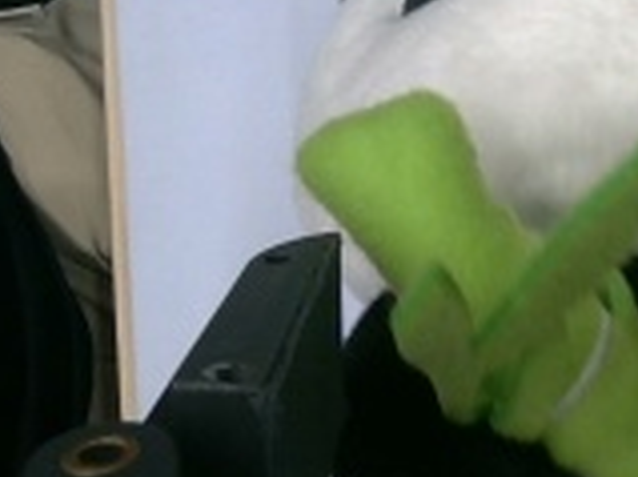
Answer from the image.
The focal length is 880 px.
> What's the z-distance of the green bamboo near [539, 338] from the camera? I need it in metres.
roughly 0.100 m
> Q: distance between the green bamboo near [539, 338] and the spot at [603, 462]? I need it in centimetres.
roughly 2.1 cm
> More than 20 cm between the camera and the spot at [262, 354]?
nope
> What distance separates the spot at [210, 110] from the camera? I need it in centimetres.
roughly 25.1 cm
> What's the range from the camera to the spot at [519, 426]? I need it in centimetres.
roughly 10.7 cm
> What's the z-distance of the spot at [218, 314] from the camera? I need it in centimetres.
roughly 8.8 cm
